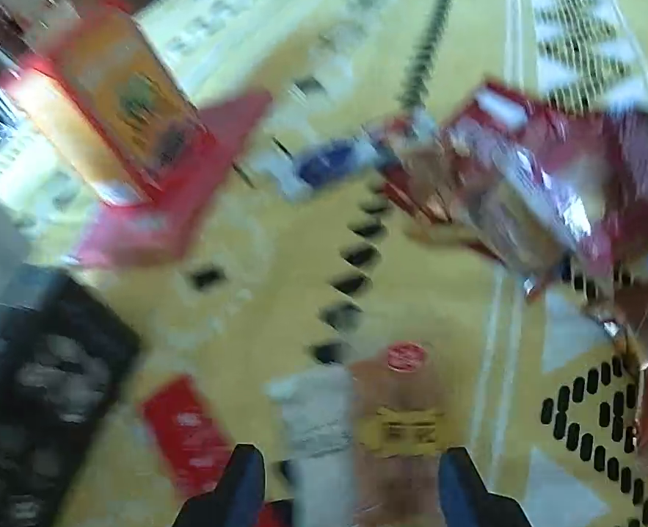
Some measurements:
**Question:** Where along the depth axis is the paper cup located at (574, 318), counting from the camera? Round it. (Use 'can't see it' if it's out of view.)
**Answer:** can't see it

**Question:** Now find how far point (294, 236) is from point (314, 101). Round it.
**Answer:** About 14 centimeters

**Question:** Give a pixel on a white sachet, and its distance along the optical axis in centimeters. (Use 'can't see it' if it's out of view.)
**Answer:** (313, 420), 17 centimeters

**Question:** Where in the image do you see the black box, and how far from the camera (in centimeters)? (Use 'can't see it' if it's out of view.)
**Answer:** (23, 435), 17 centimeters

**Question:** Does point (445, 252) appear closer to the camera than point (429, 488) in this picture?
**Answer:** No

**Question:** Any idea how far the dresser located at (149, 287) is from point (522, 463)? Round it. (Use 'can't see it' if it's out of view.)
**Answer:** can't see it

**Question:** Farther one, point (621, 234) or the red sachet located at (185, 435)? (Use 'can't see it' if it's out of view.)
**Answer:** The red sachet located at (185, 435)

